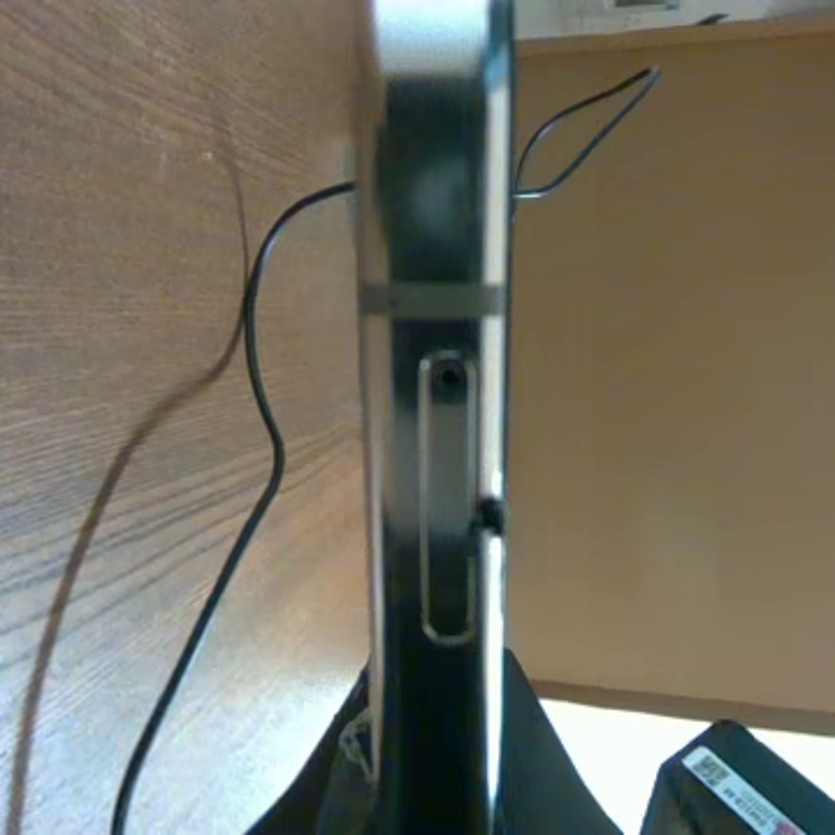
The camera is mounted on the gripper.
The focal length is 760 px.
Query: Please estimate the fingertips' distance from the phone at (434, 128). Use cm.
Result: 6.8 cm.
